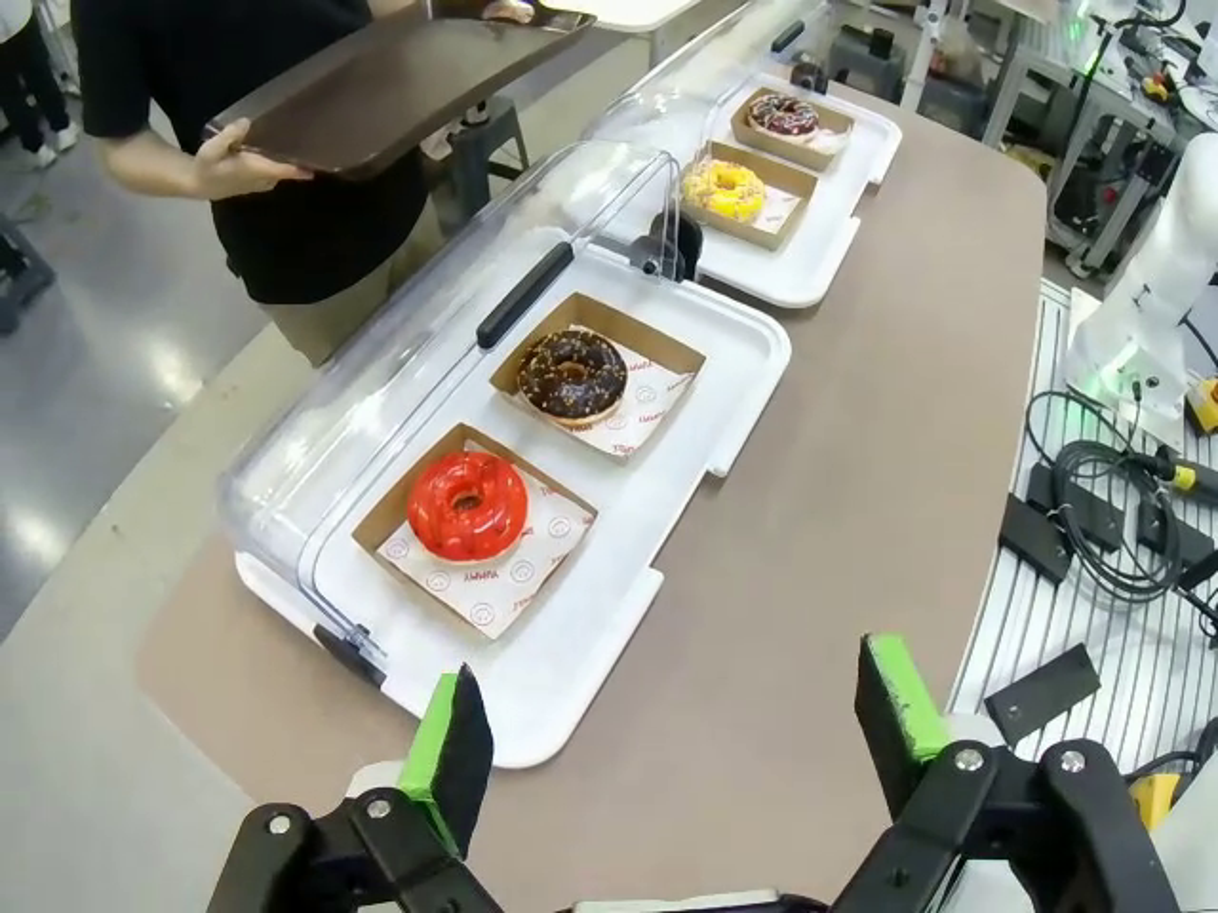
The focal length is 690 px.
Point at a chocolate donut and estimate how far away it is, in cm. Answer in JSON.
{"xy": [573, 371], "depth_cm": 58.4}
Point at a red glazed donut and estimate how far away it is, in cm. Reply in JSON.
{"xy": [467, 505], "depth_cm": 52.0}
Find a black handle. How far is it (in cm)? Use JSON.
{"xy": [514, 305], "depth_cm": 39.6}
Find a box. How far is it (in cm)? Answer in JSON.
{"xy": [834, 122], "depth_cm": 83.6}
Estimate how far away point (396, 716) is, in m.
0.462
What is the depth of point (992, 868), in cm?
47.5
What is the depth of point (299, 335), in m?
0.965
